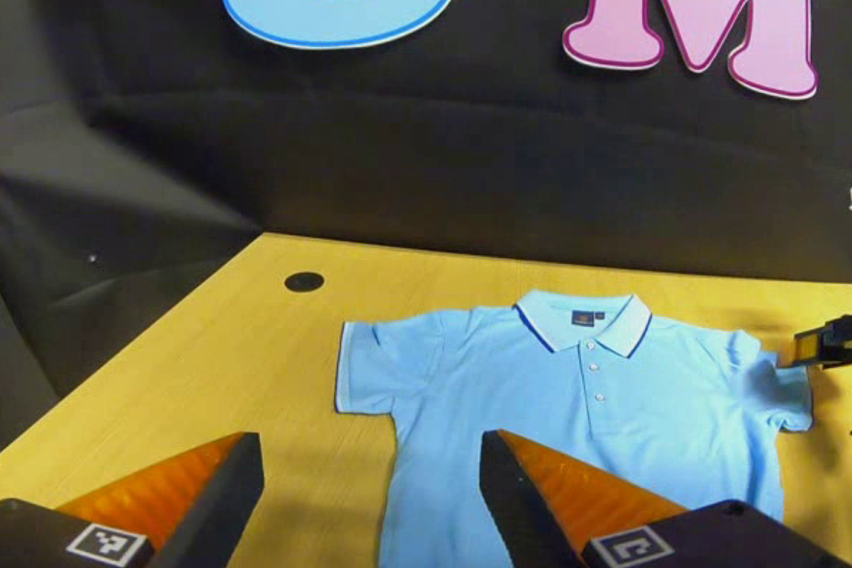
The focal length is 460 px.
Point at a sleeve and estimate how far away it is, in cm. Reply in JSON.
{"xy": [387, 351], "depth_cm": 45.1}
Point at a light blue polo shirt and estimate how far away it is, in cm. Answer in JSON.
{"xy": [660, 398], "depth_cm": 34.9}
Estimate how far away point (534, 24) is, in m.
0.414
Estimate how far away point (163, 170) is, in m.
0.639
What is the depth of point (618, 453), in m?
0.300
